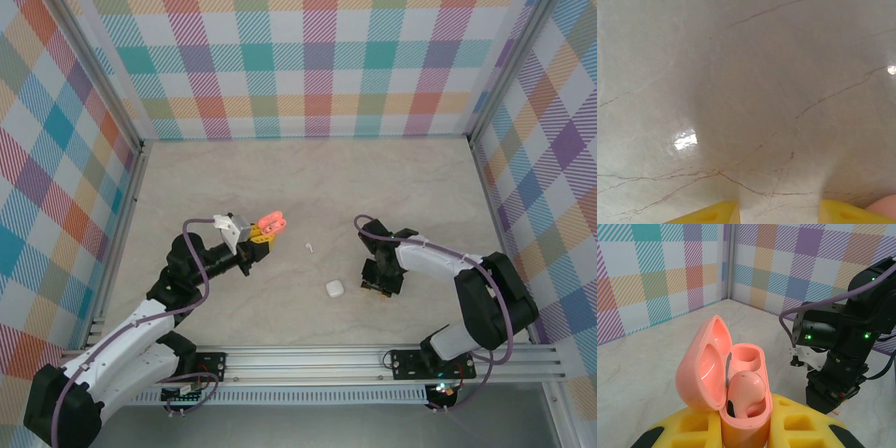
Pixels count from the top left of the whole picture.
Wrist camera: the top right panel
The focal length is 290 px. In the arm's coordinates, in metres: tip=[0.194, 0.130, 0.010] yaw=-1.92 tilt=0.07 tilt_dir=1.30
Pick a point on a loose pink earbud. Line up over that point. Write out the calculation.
Loose pink earbud: at (894, 210)
Where the gripper would land: (778, 208)
Error right in the picture ≈ 0.035 m
Error up in the picture ≈ 0.006 m
Picture right, in the arm's axes = (cos(yaw), sin(yaw)) = (cos(-1.92), sin(-1.92)) = (-0.342, -0.940)
Picture up, in the arm's axes = (-sin(yaw), cos(yaw)) = (0.940, -0.342)
Move = error right × picture right + error up × picture up = 0.035 × (-0.342, -0.940) + 0.006 × (0.940, -0.342) = (-0.006, -0.035) m
New position = tip + move = (0.194, 0.130) + (-0.006, -0.035) = (0.188, 0.095) m
Length of the move = √((-0.006)² + (-0.035)²) = 0.036 m
Already lined up (within 0.02 m)? 0.036 ≥ 0.02, so no
